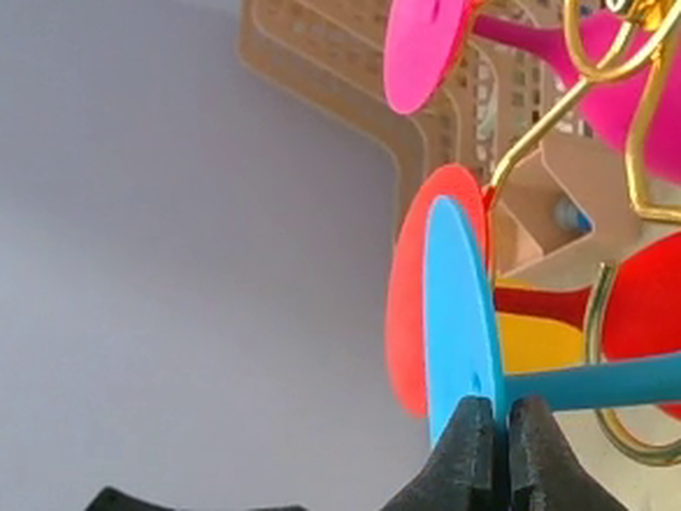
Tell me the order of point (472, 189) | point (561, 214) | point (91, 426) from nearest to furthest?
point (472, 189) < point (561, 214) < point (91, 426)

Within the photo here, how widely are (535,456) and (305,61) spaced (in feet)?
2.997

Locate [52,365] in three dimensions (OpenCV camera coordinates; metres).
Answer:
(-0.266, 0.105, 0.914)

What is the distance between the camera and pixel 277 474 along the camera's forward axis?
3.112ft

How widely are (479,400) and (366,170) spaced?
37.10 inches

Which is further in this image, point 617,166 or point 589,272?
point 589,272

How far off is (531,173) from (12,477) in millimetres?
541

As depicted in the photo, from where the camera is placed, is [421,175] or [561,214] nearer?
[561,214]

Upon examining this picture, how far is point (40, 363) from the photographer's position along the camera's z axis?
0.912 metres

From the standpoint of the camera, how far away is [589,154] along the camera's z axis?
0.704 metres

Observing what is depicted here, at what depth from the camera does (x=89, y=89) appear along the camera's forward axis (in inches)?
39.21

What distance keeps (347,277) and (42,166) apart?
0.321m

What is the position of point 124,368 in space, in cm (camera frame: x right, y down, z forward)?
(-20.6, 11.1, 93.3)

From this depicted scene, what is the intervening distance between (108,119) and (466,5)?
75.0cm

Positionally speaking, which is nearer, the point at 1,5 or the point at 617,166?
the point at 617,166

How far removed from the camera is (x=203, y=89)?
1034 mm

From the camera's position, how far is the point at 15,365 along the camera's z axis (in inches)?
35.61

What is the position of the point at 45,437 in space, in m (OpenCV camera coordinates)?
(-0.269, 0.170, 0.896)

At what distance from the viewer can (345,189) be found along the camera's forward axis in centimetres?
105.4

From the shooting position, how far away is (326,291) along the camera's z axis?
1.016 metres

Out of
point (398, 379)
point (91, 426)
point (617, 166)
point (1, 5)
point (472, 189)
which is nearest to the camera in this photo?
point (472, 189)

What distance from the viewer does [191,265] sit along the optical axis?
38.56 inches

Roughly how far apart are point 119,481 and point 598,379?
0.810 metres
